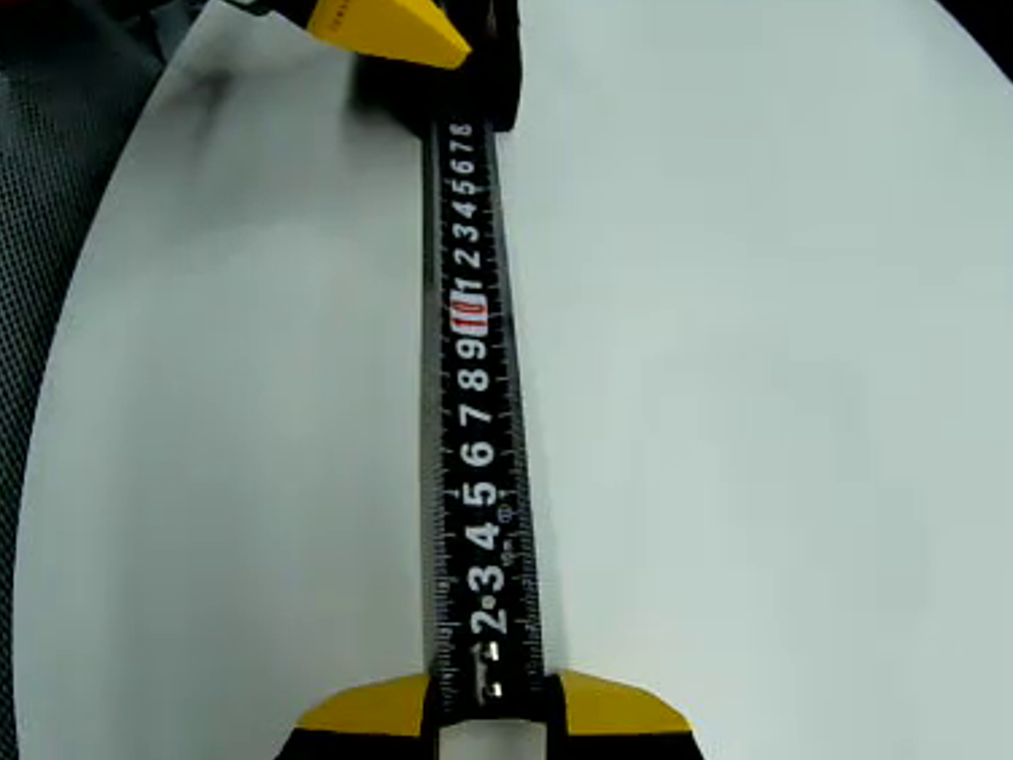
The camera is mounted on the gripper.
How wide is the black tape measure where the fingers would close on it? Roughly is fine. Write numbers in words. Twenty-one millimetres.
